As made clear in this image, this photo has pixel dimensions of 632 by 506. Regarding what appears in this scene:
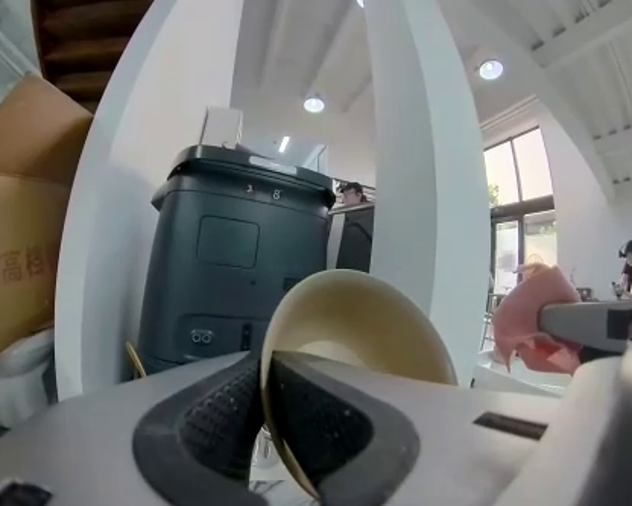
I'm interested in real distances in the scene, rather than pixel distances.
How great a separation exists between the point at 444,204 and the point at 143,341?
805 millimetres

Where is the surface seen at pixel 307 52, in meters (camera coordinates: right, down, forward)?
(0.014, -3.463, 3.215)

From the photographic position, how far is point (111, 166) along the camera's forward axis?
0.430 meters

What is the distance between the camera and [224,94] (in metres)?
2.067

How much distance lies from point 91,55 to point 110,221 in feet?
5.594

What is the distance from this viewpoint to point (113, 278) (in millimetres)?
521

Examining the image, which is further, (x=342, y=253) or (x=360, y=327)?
(x=342, y=253)

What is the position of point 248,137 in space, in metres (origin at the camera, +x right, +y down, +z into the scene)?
(-1.565, -2.828, 5.019)

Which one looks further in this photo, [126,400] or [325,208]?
[325,208]

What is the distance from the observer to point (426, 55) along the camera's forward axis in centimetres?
50.3

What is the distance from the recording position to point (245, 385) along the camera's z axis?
0.086m

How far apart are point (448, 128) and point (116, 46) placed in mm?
2044

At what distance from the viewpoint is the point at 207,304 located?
0.522 metres

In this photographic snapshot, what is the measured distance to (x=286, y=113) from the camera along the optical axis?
4589 mm

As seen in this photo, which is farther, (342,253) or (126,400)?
(342,253)

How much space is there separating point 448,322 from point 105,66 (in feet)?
7.894

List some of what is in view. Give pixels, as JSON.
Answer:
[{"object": "brown cardboard box", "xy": [12, 215]}]

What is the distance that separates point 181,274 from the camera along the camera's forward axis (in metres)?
0.498
